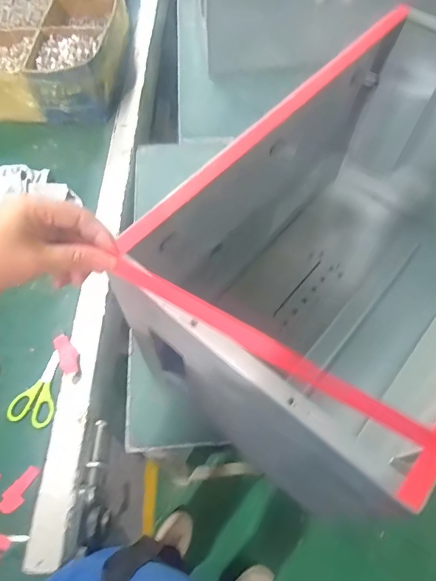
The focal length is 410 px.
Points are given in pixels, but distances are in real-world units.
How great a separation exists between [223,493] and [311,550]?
0.299 metres

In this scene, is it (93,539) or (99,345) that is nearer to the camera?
(93,539)

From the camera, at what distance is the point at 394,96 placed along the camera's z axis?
61.2 centimetres

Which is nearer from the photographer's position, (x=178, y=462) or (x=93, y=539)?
(x=93, y=539)

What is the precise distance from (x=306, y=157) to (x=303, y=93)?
0.186 metres

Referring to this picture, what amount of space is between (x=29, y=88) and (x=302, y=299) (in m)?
0.671

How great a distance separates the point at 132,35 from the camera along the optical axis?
102.7cm

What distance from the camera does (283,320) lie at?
65.8 cm

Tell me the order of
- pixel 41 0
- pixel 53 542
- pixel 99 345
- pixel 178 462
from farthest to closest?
pixel 178 462 → pixel 41 0 → pixel 99 345 → pixel 53 542

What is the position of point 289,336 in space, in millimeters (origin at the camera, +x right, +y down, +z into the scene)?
(116, 75, 651)

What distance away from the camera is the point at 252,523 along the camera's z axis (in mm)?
1145

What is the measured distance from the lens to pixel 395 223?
755mm

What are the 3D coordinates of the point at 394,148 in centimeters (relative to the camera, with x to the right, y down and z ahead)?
(28.8, -23.0, 65.6)

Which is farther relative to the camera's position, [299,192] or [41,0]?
[41,0]

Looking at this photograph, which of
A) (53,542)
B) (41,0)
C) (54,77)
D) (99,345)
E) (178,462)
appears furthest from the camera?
(178,462)

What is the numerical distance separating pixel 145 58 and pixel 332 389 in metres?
0.883

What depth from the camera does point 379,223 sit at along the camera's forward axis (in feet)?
2.723

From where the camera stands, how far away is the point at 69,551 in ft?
1.637

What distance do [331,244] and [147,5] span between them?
816 millimetres

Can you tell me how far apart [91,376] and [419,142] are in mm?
631

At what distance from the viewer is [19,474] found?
0.548 metres

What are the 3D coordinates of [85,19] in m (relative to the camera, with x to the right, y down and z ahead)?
(-0.304, -0.623, 0.957)

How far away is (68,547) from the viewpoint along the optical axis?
19.69 inches
